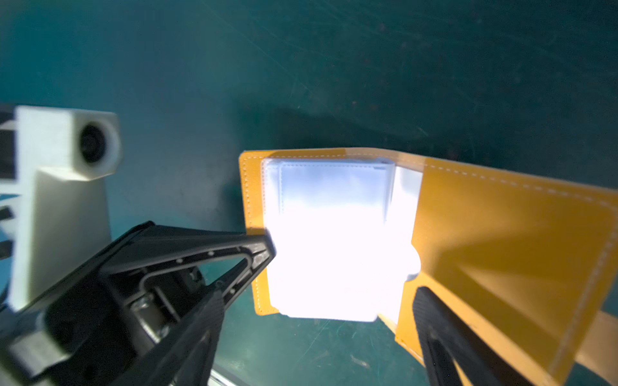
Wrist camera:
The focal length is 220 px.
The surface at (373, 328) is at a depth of 15.9 cm.
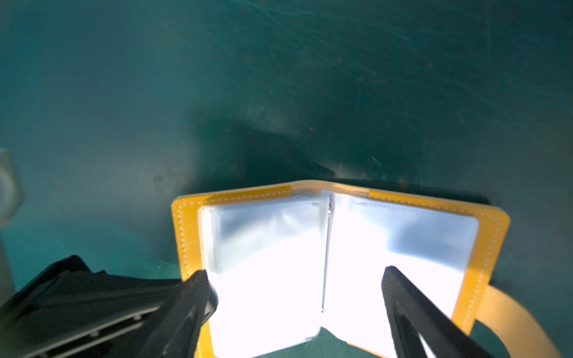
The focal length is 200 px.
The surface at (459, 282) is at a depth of 10.0 cm.
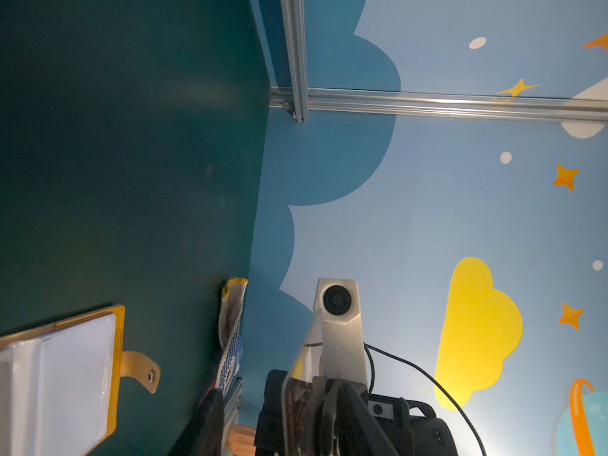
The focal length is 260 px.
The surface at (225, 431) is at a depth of 54.1 cm.
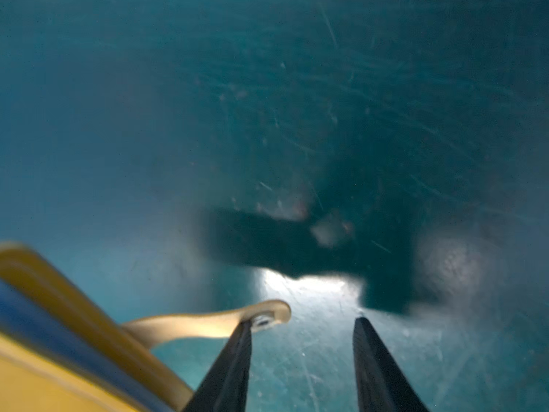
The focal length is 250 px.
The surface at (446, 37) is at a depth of 7.0 cm.
